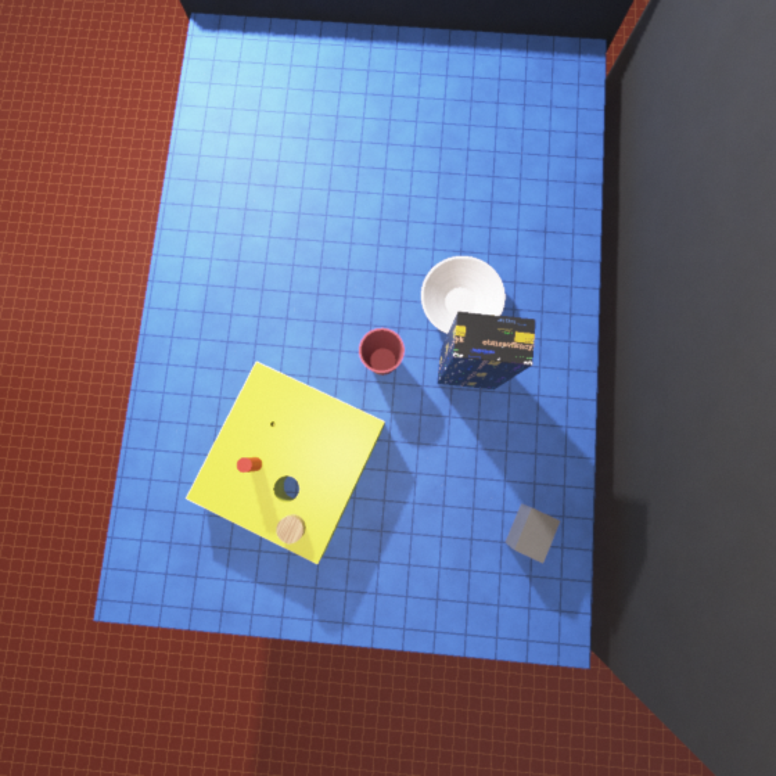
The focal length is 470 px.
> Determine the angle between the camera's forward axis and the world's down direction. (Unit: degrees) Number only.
8
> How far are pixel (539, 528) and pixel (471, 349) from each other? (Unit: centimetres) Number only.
29.6
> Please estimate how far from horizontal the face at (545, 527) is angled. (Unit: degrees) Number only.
0
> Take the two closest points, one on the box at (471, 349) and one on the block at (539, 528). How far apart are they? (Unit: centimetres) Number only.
18.0
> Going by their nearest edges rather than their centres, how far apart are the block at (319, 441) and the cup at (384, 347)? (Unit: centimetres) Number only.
5.9
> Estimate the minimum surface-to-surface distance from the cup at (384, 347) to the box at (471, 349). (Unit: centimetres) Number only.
5.7
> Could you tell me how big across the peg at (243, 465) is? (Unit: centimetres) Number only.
2.1
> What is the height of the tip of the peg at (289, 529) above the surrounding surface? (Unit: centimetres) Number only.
2.2
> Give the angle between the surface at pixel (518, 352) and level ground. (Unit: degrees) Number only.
0
